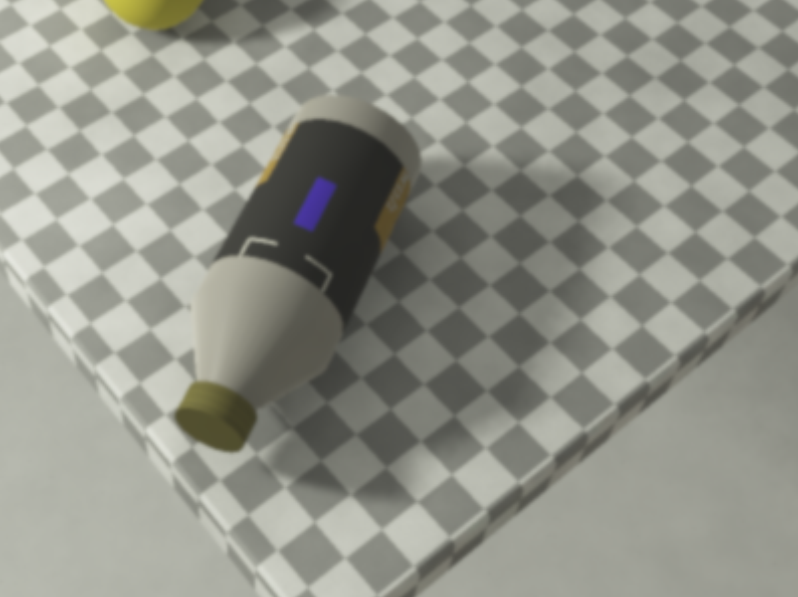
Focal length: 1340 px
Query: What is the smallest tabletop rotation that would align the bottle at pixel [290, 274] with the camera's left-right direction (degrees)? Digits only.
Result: 69
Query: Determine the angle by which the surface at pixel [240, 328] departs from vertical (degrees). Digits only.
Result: 60
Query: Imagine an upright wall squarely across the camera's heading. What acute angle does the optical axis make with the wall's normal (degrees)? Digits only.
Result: 58
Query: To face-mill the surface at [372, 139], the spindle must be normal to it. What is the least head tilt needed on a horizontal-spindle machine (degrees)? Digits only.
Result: 66
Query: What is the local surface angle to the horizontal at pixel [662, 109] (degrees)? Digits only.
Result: 0
